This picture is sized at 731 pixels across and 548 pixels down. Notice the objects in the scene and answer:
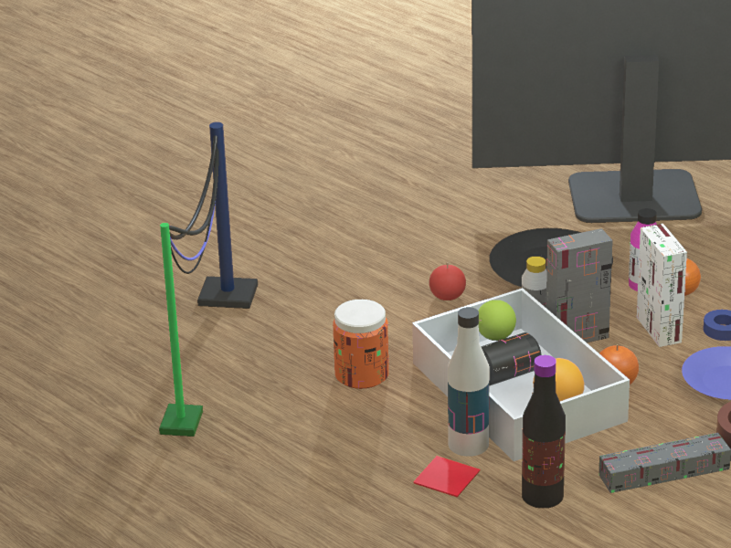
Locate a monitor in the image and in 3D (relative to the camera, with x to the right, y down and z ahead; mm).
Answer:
[604, 96], at (409, -304, 3742)

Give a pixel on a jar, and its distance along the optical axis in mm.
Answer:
(511, 357), 3334 mm

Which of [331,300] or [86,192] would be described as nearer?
[331,300]

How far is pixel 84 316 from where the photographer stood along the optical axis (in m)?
3.566

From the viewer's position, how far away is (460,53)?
14.332 feet

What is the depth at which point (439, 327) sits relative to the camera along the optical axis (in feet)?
11.185

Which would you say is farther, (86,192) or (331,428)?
(86,192)

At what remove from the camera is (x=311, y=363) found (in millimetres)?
3431

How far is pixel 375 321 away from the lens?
130.45 inches

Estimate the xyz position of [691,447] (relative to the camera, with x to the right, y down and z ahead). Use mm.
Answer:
(469, 251, 3152)

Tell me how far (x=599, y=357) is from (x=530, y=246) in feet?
1.506

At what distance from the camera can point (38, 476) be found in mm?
3196

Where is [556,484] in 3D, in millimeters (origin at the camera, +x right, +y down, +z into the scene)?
(268, 297, 3082)

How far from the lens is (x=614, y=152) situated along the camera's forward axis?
3.799 meters

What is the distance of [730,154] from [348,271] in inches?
27.90

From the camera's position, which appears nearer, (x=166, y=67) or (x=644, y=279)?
(x=644, y=279)

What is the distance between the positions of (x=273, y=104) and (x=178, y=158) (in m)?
0.268

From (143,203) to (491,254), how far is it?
25.51 inches

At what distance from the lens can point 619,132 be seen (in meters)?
3.779
